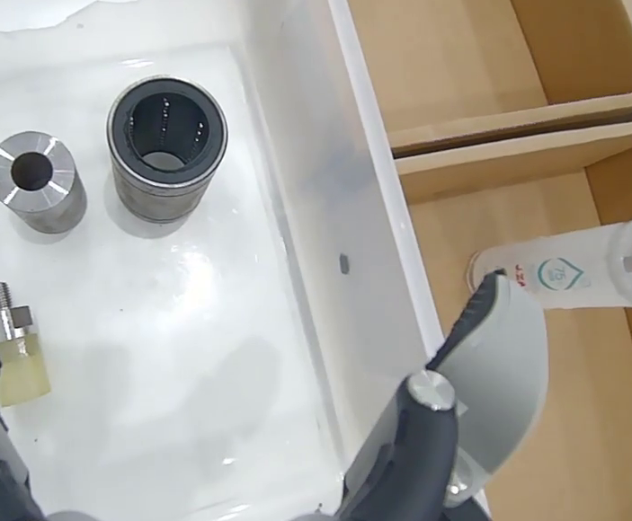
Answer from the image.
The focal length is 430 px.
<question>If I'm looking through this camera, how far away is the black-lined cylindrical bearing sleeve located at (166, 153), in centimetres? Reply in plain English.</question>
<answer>Measured from the camera, the black-lined cylindrical bearing sleeve located at (166, 153) is 23.2 centimetres away.</answer>
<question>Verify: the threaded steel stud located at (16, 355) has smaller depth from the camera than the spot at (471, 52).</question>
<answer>yes</answer>
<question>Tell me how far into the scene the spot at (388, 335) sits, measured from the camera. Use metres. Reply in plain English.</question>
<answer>Looking through the camera, the spot at (388, 335) is about 0.197 metres away.</answer>
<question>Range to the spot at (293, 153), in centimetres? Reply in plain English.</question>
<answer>Along the camera's viewing axis, the spot at (293, 153) is 24.1 centimetres out.</answer>
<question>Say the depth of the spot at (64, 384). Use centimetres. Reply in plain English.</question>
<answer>The distance from the camera to the spot at (64, 384) is 20.1 centimetres.</answer>
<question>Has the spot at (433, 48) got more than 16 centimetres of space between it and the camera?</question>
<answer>yes</answer>
